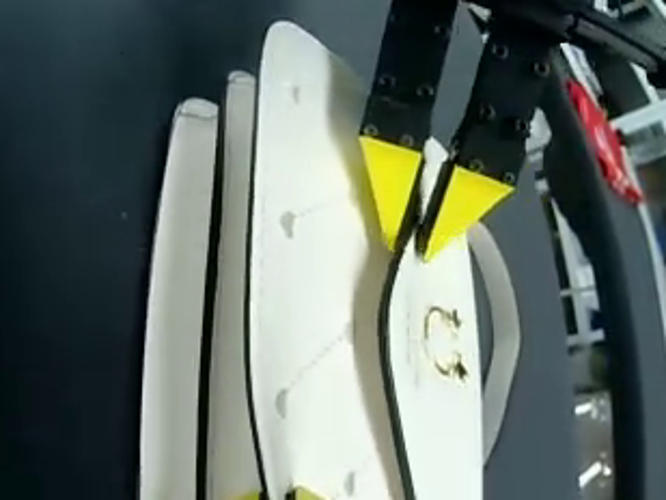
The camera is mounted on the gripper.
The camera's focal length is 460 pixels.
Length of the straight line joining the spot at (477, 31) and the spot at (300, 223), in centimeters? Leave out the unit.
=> 56
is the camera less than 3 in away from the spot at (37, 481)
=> No.
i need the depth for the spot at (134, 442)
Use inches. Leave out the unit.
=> 5
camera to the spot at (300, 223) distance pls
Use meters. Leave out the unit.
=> 0.13
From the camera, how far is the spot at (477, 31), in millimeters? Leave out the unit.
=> 552
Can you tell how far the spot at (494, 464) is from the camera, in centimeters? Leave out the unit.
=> 26
